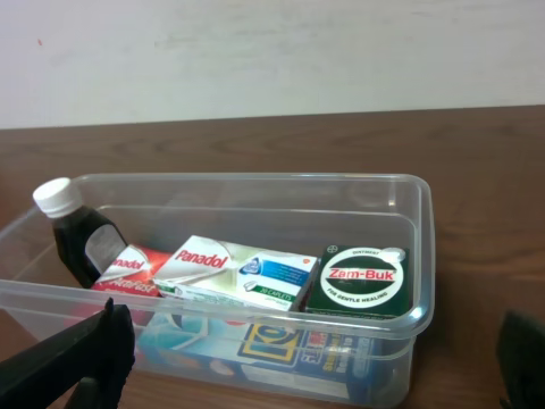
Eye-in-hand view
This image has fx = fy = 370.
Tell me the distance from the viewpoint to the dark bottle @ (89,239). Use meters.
0.313 meters.

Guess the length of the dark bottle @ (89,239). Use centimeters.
8.5 centimeters.

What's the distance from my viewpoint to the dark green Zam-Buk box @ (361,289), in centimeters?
24.0 centimeters.

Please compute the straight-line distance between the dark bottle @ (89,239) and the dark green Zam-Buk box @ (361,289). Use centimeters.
23.6 centimeters.

